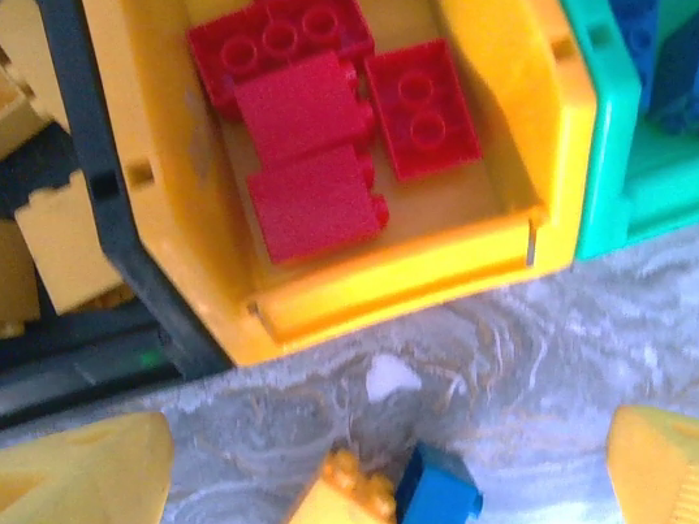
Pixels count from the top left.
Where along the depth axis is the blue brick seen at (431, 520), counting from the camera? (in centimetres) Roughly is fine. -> 17 cm
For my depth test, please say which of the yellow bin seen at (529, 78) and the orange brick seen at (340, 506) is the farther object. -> The orange brick
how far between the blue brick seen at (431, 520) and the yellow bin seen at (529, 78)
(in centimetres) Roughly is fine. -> 14 cm
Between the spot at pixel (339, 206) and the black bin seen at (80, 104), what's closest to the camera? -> The black bin seen at (80, 104)
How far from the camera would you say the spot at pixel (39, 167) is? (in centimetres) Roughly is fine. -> 21 cm
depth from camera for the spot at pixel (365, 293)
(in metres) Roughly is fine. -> 0.17 m
